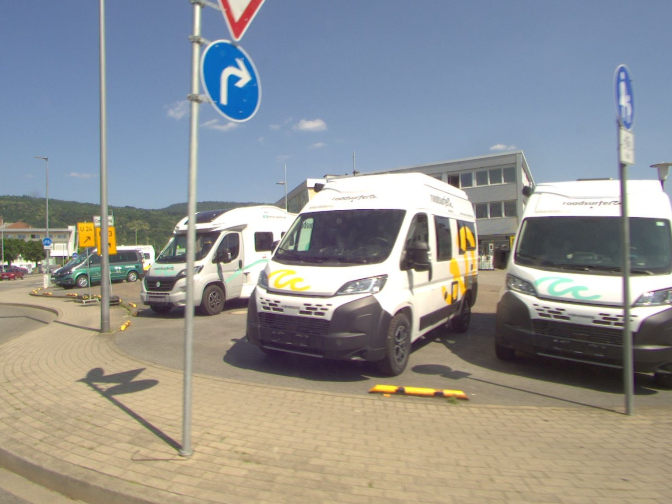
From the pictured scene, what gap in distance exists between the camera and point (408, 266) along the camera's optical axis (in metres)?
5.41

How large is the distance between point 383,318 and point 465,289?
11.4ft

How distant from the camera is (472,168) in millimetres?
46882

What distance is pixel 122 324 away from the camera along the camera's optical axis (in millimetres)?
9145

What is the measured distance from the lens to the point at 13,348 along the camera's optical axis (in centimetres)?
684

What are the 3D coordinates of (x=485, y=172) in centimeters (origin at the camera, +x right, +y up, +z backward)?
(1537, 792, -4651)

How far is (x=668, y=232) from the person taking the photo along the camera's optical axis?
644 cm

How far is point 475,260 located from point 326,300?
4.63 meters

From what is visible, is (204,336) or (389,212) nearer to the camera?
(389,212)

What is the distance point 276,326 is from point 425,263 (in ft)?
6.42

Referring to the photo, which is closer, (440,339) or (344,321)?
(344,321)

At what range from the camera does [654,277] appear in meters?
5.38

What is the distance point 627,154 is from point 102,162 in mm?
8431

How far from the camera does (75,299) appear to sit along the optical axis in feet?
55.7

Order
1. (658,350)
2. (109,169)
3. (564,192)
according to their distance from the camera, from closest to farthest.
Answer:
(658,350) → (564,192) → (109,169)

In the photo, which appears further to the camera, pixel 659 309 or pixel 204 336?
pixel 204 336

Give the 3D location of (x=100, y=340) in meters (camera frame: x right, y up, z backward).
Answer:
(-4.17, -1.50, -7.39)

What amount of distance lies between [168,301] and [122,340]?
111 inches

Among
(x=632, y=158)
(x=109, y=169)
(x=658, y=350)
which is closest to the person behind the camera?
(x=632, y=158)

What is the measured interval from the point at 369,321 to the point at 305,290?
0.85 m

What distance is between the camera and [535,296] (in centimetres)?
562

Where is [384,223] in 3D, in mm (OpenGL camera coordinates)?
(975, 555, -8932)

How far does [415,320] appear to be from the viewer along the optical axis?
18.6ft
